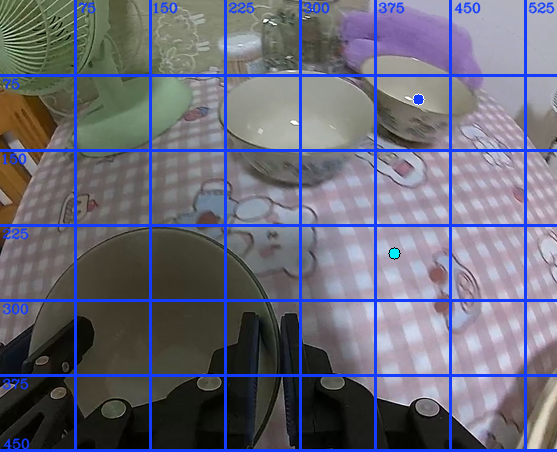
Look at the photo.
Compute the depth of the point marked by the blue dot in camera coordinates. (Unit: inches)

12.0 inches.

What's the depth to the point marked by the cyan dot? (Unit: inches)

9.1 inches.

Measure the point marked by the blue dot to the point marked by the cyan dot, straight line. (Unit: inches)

7.7 inches.

